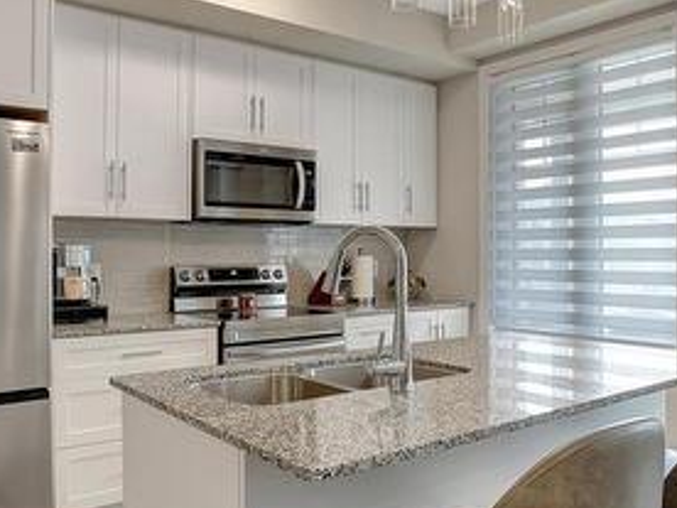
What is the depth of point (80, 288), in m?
3.121
